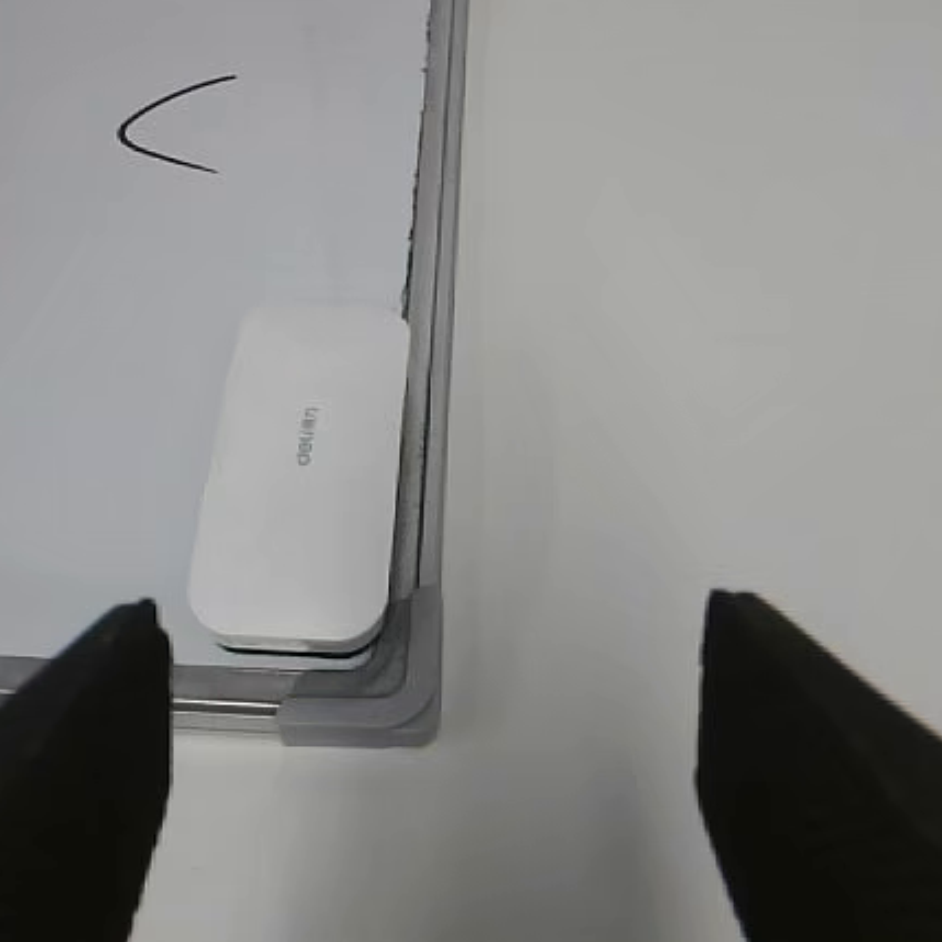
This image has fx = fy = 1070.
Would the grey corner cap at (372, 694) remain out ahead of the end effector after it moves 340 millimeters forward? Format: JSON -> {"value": false}
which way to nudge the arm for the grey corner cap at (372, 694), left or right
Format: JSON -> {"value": "left"}
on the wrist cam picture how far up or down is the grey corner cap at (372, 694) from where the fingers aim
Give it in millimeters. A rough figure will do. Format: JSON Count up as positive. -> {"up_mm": -126}
